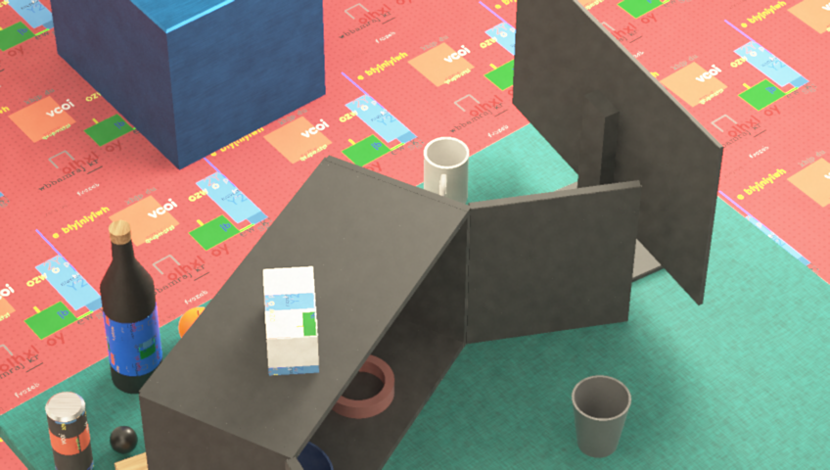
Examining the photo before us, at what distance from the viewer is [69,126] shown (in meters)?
4.762

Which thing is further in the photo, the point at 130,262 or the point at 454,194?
the point at 454,194

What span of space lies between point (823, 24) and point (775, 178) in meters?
0.502

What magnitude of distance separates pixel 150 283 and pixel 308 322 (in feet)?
1.156

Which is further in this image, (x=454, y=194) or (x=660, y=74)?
(x=660, y=74)

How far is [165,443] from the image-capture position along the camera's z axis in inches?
118.47

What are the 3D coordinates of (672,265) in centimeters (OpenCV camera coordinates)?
(37.6, 4.5, 338.4)

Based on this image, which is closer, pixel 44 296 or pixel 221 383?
pixel 221 383

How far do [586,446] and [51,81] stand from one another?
1.997 m

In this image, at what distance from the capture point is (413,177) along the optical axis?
4.660 meters

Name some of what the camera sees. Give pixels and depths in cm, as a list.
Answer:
- monitor (620,133): 337.7 cm
- box (291,321): 296.1 cm

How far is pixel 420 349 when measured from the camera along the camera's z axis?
338.5cm

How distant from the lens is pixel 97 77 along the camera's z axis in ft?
15.732

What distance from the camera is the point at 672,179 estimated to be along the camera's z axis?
328.6 cm

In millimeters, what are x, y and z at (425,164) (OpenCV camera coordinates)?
(16, -107, 3563)

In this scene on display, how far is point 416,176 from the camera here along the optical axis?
15.296ft

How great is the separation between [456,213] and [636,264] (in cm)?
42.2

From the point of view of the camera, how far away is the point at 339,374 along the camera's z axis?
299.3 centimetres
